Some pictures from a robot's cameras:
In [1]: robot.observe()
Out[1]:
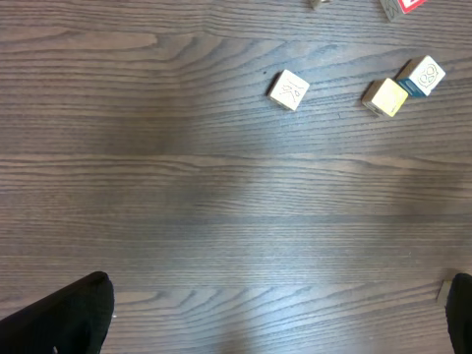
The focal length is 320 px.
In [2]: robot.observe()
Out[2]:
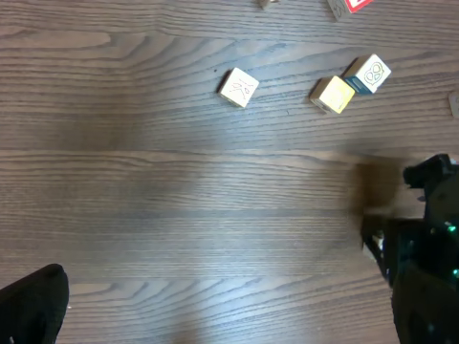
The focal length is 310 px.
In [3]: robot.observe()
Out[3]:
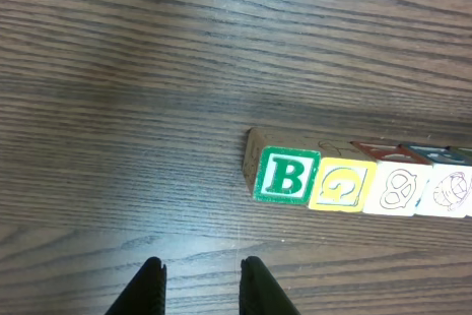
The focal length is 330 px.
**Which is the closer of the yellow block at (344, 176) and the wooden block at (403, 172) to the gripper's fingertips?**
the yellow block

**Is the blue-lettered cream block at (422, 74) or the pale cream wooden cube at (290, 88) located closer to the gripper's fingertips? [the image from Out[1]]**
the pale cream wooden cube

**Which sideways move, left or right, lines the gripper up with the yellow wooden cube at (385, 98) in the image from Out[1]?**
right

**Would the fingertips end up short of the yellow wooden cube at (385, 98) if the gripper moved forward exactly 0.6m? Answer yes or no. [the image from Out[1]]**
no

